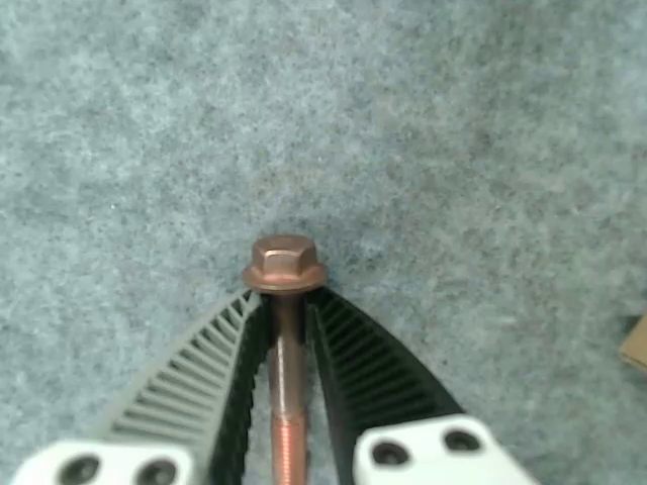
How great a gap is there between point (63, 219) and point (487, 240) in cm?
10.8

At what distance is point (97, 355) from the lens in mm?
122

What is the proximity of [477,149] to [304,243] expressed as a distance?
0.162 feet

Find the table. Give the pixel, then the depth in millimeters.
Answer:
(456, 153), 115 millimeters

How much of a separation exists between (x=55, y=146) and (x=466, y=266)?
0.107 m

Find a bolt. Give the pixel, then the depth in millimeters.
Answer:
(284, 265), 107 millimeters

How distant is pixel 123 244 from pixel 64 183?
2.0 centimetres

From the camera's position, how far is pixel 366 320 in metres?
0.105

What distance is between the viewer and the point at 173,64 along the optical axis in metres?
0.109

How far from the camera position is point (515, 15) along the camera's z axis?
110mm

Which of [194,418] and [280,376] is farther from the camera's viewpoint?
[280,376]

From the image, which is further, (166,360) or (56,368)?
(56,368)

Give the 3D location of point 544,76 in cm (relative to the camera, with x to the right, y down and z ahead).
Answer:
(5.4, -4.2, 11.3)

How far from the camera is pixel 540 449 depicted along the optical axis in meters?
0.131

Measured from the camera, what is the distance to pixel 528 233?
0.119 meters

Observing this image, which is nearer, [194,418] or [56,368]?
[194,418]

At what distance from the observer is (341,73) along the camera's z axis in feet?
0.362

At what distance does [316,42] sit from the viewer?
4.27 inches

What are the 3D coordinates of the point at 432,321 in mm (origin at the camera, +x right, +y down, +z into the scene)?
(29, 20, 123)
